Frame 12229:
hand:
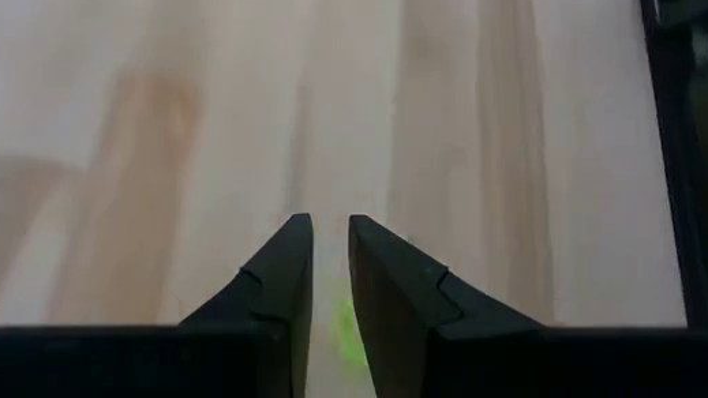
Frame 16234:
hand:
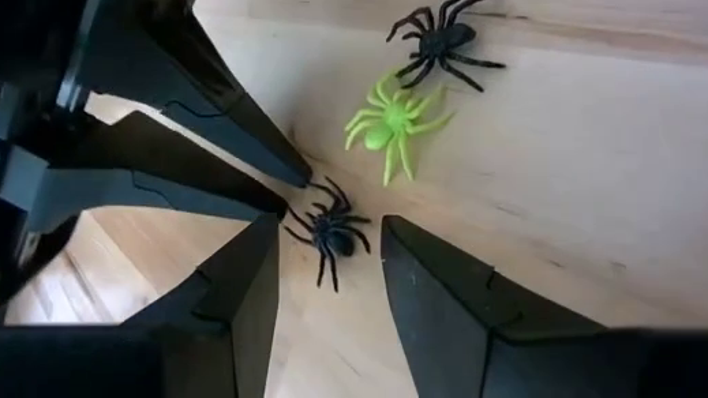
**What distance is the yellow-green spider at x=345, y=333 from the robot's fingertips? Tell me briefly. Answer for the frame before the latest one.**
About 0.090 m from the yellow-green spider at x=345, y=333.

